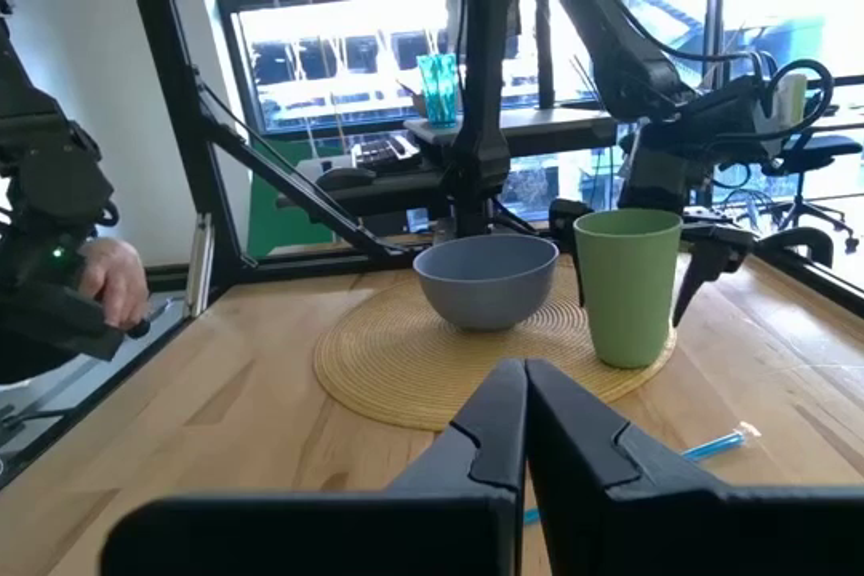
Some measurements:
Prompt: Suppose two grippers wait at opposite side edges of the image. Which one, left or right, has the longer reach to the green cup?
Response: left

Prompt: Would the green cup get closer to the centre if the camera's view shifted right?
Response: yes

